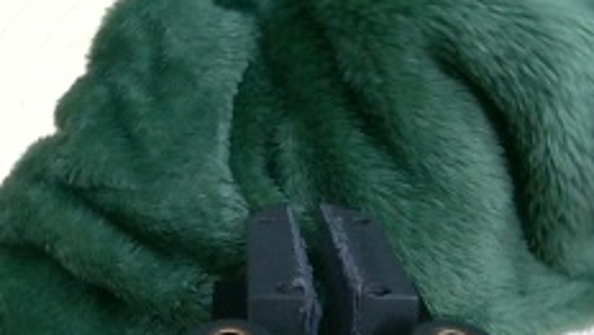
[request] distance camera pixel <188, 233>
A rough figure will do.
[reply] approx. 4 inches
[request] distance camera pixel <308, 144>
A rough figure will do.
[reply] approx. 4 inches
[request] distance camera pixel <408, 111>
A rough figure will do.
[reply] approx. 4 inches
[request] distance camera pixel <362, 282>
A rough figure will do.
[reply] approx. 3 inches
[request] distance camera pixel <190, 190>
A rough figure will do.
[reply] approx. 4 inches
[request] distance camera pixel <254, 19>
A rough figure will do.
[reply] approx. 4 inches
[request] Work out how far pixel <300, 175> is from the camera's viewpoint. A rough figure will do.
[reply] approx. 4 inches
